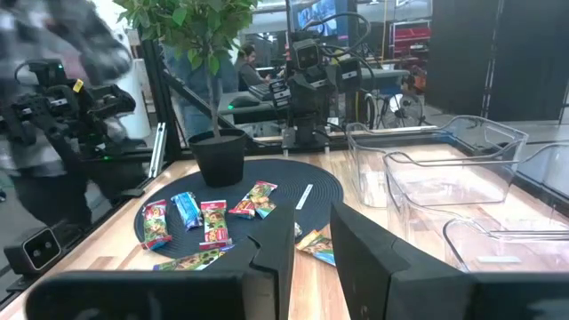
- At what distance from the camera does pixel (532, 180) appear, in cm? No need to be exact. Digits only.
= 48
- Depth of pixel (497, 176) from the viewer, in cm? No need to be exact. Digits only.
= 52
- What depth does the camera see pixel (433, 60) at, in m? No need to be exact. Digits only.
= 4.19
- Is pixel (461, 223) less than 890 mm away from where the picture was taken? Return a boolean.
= true
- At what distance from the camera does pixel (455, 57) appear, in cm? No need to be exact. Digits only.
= 391
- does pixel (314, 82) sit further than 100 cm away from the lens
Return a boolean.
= false
